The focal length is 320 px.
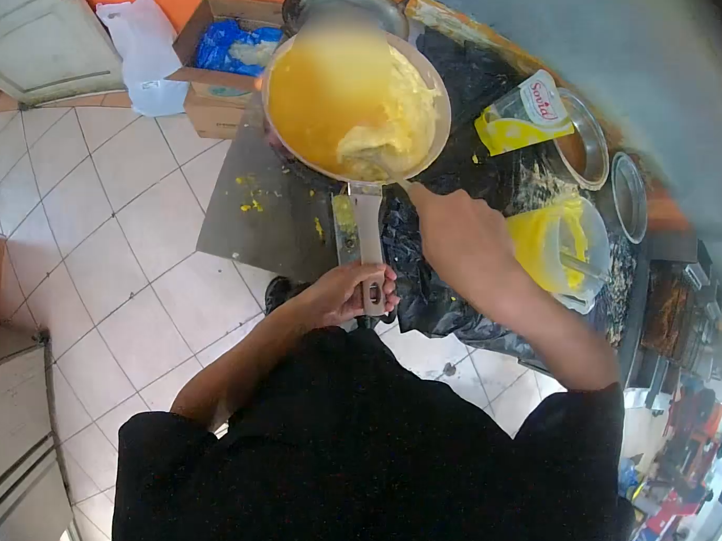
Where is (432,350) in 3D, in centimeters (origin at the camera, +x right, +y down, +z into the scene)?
(37.4, 40.3, 159.5)

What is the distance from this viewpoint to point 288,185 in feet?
2.057

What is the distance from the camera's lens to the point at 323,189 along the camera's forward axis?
25.11 inches

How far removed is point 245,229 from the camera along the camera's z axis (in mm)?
616

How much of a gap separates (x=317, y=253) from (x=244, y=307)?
0.834m

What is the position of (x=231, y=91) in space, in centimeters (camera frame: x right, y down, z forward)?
(-42.4, -62.7, 92.0)

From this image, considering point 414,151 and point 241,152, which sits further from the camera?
point 241,152

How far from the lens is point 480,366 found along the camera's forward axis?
1.681 meters

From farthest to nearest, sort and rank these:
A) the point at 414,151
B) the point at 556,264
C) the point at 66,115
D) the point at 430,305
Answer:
1. the point at 66,115
2. the point at 430,305
3. the point at 556,264
4. the point at 414,151

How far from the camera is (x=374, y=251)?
1.512ft

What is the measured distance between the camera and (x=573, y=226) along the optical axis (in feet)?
2.019

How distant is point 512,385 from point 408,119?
1.722 m

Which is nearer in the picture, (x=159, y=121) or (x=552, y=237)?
(x=552, y=237)

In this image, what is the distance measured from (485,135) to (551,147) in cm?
27.3

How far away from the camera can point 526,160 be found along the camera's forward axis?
2.550 ft

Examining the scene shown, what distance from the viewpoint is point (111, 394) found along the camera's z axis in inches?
45.50

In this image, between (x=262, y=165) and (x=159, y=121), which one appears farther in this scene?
(x=159, y=121)

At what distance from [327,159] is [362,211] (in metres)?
0.094

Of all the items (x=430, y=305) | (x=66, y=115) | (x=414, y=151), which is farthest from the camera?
(x=66, y=115)

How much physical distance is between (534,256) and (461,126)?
0.370m

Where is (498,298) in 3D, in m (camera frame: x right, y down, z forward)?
(0.118, 0.022, 0.258)

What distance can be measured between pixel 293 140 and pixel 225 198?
0.237 meters

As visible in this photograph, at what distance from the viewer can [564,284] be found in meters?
0.561
